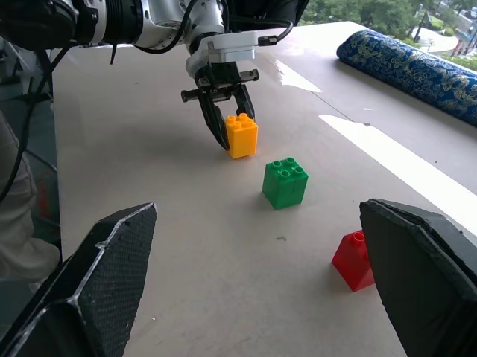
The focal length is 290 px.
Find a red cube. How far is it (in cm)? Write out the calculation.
Position in the image: (350, 260)
Edges: (345, 236), (357, 290)
Span in the image = √((357 - 345)² + (290 - 236)²) = 55 px
Actual span ≈ 4.5 cm
Depth = focal length · actual span / span in the image = 290 · 4.5 / 55 = 23.7 cm
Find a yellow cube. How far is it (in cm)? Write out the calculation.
Position in the image: (242, 129)
Edges: (240, 113), (244, 155)
Span in the image = √((244 - 240)² + (155 - 113)²) = 42 px
Actual span ≈ 5.0 cm
Depth = focal length · actual span / span in the image = 290 · 5.0 / 42 = 34.5 cm
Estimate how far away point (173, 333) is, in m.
0.204
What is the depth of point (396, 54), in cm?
55.4
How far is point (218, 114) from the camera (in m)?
0.348
